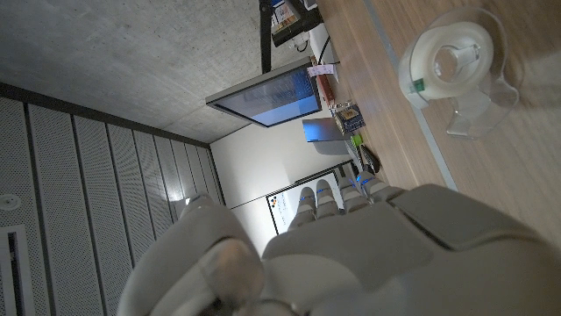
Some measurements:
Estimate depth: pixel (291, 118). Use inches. 47.2 inches.
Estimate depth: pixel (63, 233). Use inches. 41.6 inches.
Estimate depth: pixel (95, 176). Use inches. 50.8 inches.
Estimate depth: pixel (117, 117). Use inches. 62.7 inches.
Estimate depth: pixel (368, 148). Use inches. 29.9 inches.
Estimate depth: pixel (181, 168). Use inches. 81.4 inches.
